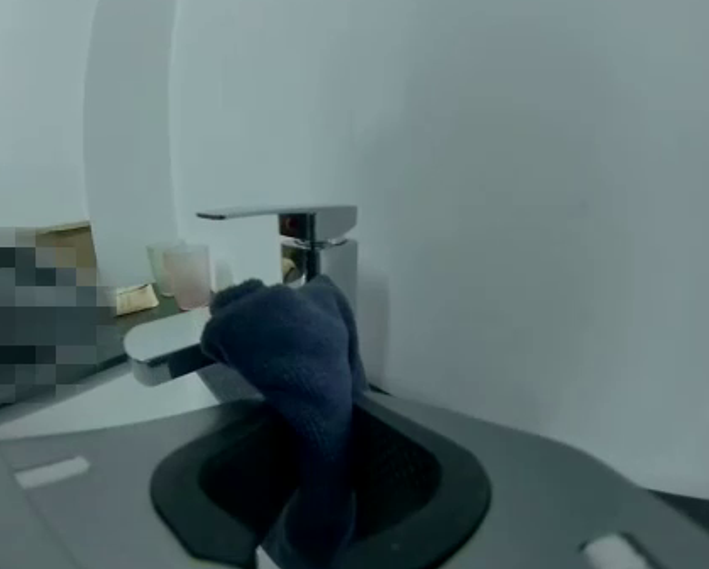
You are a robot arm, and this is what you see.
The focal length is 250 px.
[request] How much farther from the camera is pixel (252, 109) than the faucet at (308, 237)? Tell me briefly.
[reply] 12 cm farther.
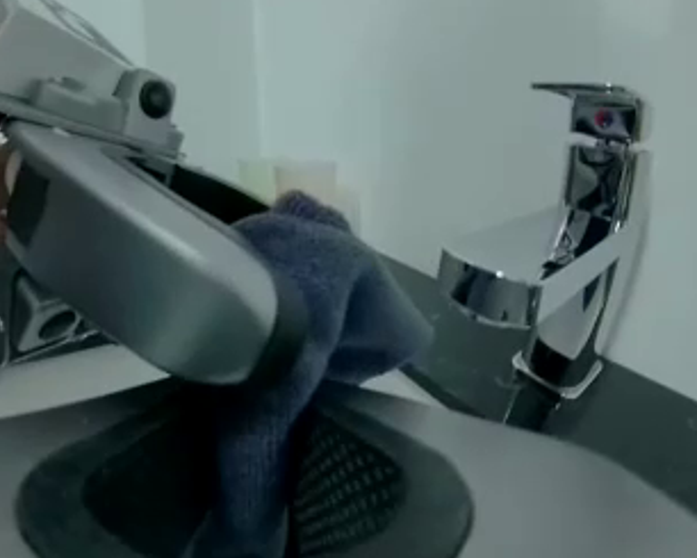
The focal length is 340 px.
[request] How much farther from the camera is pixel (142, 35) than pixel (322, 260)? Tell me briefly.
[reply] 29 cm farther.
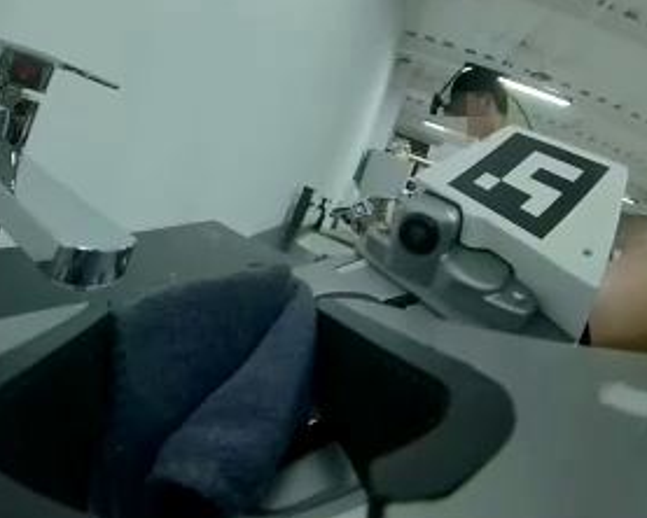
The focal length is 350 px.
[request] How much farther from the camera is pixel (143, 47) than the faucet at (3, 187)? Tell me briefly.
[reply] 17 cm farther.
